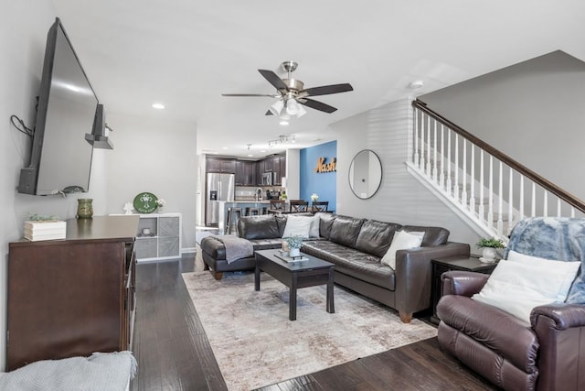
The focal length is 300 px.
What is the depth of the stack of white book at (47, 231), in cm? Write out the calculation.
Edge pixels: (23, 231), (66, 229)
Real span ≈ 21.2 cm
Span in pixels = √((66 - 23)² + (231 - 229)²) = 43 px
Depth = focal length × real span / span in pixels = 300 × 21.2 / 43 = 147.9 cm
